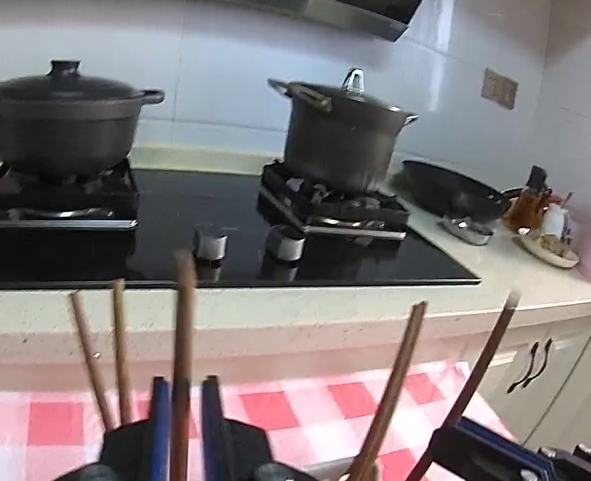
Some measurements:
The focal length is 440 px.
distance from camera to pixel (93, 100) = 48 centimeters
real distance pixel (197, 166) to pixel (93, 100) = 45 centimeters
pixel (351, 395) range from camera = 51 centimeters
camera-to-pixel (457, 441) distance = 16 centimeters
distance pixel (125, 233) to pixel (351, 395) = 35 centimeters
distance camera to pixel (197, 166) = 93 centimeters
